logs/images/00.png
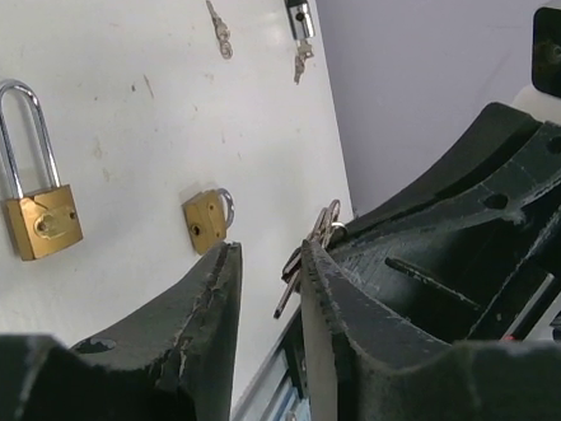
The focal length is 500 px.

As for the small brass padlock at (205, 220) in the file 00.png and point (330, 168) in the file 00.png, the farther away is point (330, 168) in the file 00.png.
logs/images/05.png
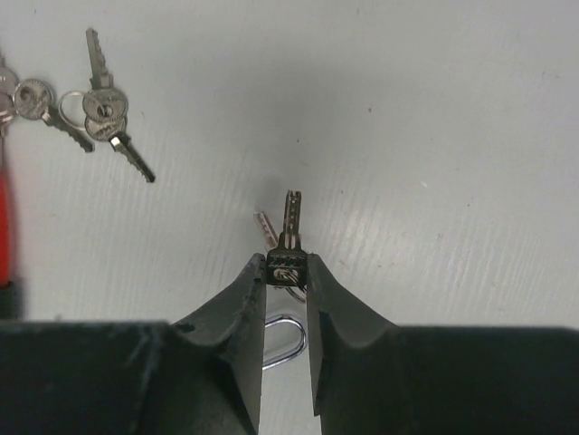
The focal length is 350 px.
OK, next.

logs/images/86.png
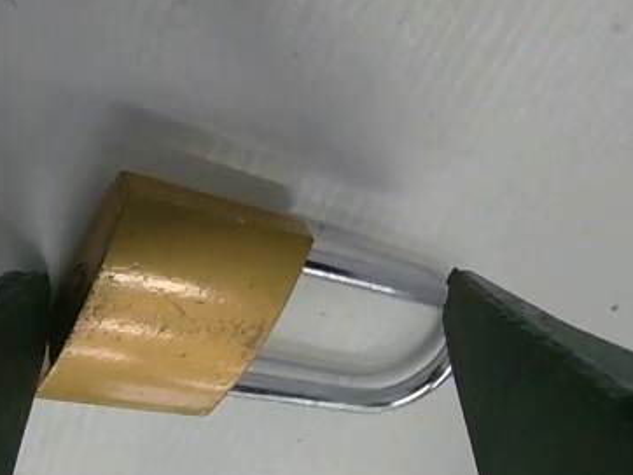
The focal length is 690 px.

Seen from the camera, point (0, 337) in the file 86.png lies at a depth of 4.6 inches.
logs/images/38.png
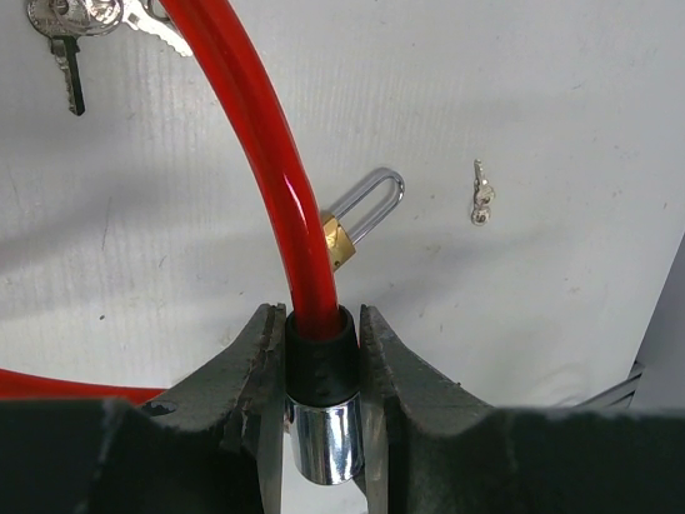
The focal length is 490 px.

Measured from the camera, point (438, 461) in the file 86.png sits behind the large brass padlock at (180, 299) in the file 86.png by 4.4 inches.
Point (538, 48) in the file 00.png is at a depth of 8.6 inches.
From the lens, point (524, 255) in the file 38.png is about 15.5 inches away.
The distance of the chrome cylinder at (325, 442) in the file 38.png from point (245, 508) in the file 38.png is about 3.2 inches.
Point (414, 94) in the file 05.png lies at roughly 6.8 inches from the camera.
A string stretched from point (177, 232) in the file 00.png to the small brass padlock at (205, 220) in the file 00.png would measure 0.8 inches.
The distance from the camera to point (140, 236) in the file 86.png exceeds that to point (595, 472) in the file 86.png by 1.6 inches.
